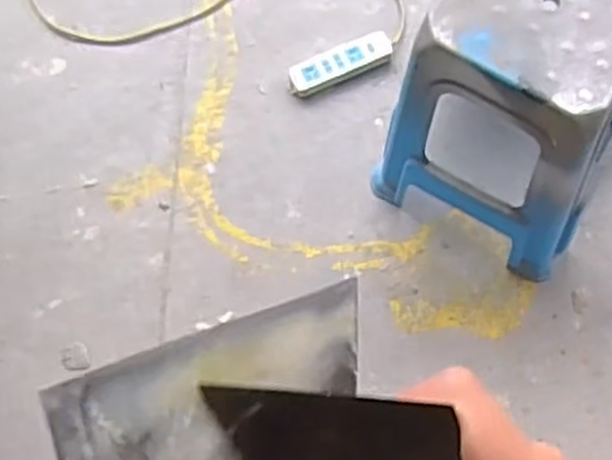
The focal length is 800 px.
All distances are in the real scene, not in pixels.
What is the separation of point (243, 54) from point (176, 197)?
0.315 metres

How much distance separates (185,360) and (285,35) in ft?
4.707

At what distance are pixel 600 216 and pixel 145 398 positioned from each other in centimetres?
134.1

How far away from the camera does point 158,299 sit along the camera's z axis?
149.7cm

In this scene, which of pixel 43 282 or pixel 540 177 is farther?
pixel 43 282

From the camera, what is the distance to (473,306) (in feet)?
4.425

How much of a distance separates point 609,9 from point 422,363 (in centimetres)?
62.7

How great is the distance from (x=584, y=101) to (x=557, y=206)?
0.220 meters

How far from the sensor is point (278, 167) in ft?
4.986

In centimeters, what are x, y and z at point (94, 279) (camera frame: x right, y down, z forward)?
(-37.4, 9.7, 152.2)

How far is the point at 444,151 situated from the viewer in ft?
5.114

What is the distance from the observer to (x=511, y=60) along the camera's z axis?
3.487ft

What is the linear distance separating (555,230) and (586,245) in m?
0.179

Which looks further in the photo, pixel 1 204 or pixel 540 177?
pixel 1 204

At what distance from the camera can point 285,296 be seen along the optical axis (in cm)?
140.0

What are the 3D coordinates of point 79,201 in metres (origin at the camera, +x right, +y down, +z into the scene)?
(-0.399, -0.043, 1.540)

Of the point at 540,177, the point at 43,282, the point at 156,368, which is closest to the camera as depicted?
the point at 156,368

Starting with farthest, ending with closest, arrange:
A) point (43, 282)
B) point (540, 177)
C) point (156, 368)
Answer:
1. point (43, 282)
2. point (540, 177)
3. point (156, 368)

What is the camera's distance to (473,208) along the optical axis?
1318 millimetres

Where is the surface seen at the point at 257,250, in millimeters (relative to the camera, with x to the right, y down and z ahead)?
(-81, 39, 1443)

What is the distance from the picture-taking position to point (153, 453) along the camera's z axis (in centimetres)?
22.9

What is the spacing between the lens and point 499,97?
1.082 metres

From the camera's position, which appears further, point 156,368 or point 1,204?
point 1,204
